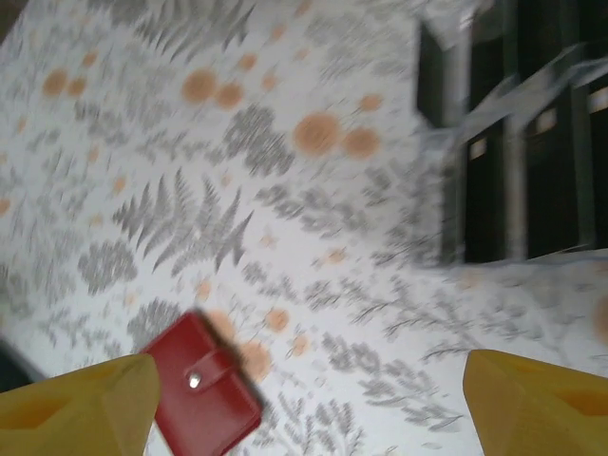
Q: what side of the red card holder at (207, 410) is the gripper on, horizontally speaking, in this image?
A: right
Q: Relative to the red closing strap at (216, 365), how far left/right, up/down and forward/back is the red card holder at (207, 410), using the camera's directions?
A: 0.3 inches left, then 1.4 inches down, then 0.1 inches back
